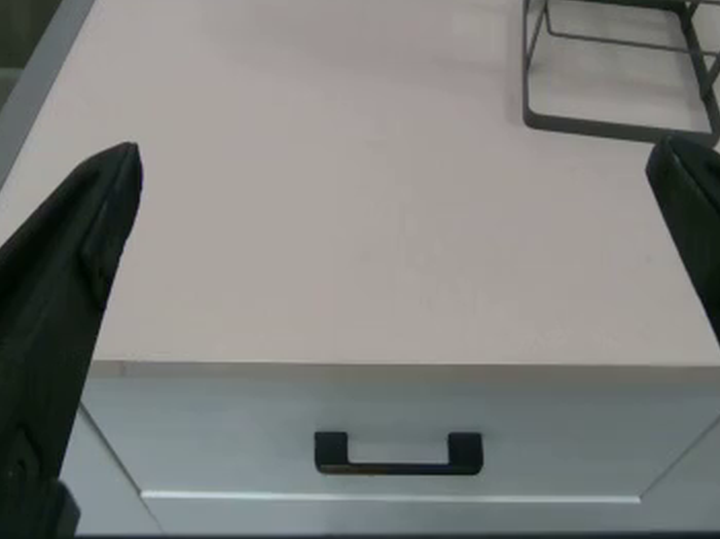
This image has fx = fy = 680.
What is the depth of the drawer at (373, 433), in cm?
41.3
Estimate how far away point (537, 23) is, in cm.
45.7
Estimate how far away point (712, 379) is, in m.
0.319
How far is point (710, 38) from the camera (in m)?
0.489
